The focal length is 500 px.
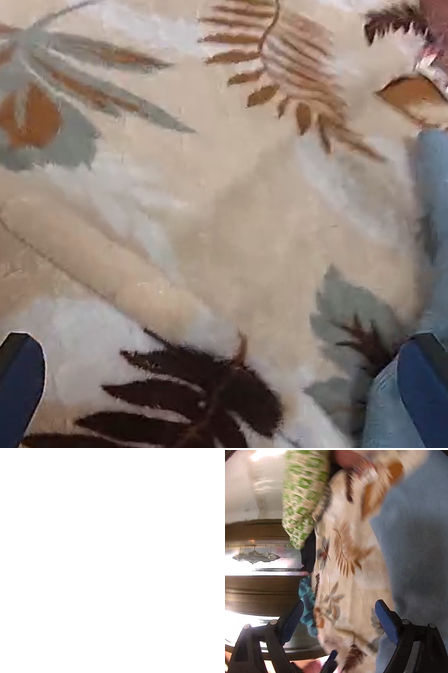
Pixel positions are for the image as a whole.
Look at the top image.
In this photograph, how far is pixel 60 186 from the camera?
0.180m

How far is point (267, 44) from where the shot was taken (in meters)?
0.319

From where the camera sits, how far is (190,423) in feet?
0.518

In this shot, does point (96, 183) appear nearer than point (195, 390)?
No

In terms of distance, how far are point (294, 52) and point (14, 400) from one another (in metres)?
0.299

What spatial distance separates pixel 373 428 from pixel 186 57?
21.4 cm

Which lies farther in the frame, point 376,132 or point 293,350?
point 376,132

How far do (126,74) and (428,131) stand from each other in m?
0.214

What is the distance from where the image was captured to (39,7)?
0.244 meters

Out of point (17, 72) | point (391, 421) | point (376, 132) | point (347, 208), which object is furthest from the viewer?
point (376, 132)

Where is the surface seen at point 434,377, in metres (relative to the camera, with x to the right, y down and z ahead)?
(0.044, 0.032, 0.094)

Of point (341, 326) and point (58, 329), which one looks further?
point (341, 326)

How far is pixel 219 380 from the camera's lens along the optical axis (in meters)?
0.167

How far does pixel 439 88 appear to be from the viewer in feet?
1.366

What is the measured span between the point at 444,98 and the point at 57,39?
0.338m

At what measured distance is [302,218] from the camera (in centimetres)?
24.2

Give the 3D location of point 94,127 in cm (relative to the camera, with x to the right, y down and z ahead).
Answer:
(-5.7, -4.2, 21.2)

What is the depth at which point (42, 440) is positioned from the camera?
13.3 centimetres

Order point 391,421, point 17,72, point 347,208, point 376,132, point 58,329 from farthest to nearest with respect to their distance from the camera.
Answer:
point 376,132, point 347,208, point 17,72, point 391,421, point 58,329

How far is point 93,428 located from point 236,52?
0.233 meters

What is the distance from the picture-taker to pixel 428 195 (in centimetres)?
29.2

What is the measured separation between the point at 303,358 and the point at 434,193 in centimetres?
15.4

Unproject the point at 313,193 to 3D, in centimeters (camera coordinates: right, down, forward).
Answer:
(4.6, -1.6, 25.5)
